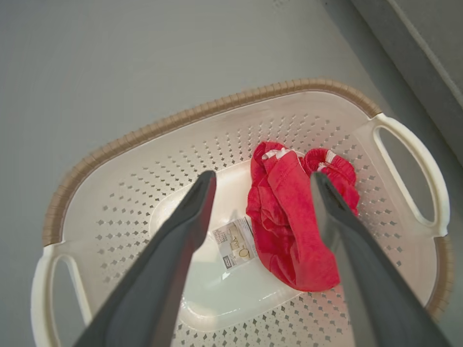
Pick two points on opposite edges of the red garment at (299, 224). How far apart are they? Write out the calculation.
Physical span ≈ 16.9 cm
Endpoints: (291, 286), (309, 151)
Span in pixels = √((309 - 291)² + (286 - 151)²) = 136 px
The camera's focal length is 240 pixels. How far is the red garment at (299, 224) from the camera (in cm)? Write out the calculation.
Depth = focal length · physical span / span in pixels = 240 · 16.9 / 136 = 29.8 cm
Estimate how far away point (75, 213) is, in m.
0.174
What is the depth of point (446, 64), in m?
0.276
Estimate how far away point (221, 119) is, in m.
0.215
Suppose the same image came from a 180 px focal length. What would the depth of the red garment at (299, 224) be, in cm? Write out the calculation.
Depth = focal length · physical span / span in pixels = 180 · 16.9 / 136 = 22.4 cm
